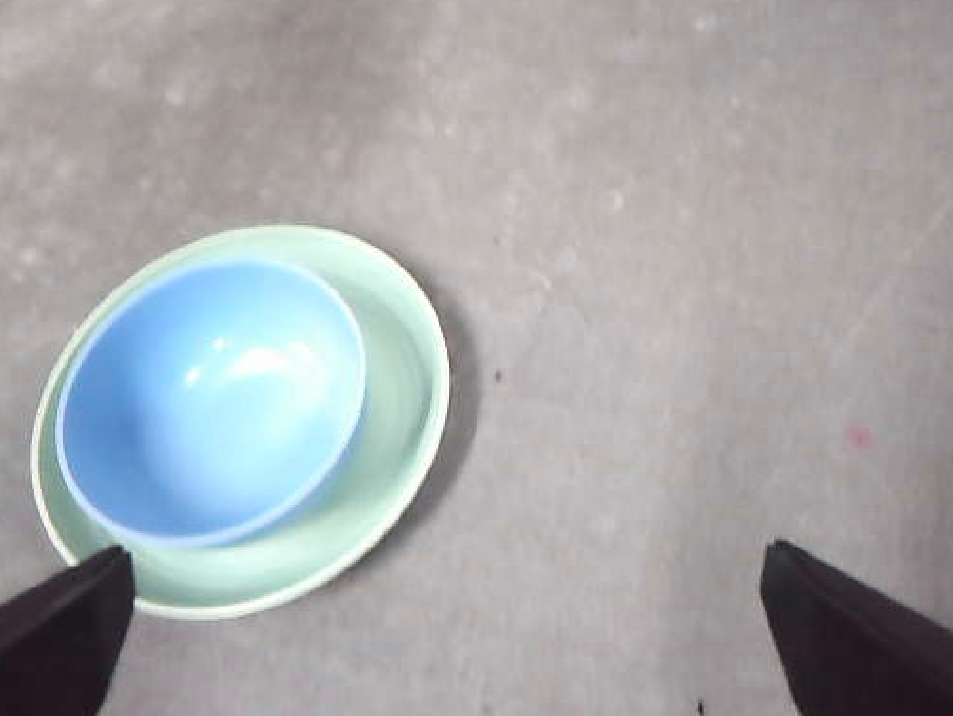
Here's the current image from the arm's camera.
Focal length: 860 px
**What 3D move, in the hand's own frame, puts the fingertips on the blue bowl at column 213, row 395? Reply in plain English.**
The TCP reaches the blue bowl at column 213, row 395 after a tool-frame translation of 4.6 inches left, 3.8 inches down and 11.5 inches forward.

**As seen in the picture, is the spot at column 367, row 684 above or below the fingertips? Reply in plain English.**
The spot at column 367, row 684 appears below the fingertips in the picture.

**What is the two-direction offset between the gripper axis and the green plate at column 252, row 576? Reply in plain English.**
To center the green plate at column 252, row 576 on the tool axis, the gripper moves 3.4 inches left and 6.0 inches down.

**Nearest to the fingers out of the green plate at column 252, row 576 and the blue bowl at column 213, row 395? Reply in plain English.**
Looking at the green plate and the blue bowl, the one closer to the robot's fingers is the green plate.

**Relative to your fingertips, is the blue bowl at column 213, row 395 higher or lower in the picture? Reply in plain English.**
In the picture, the blue bowl at column 213, row 395 appears higher than the fingertips.

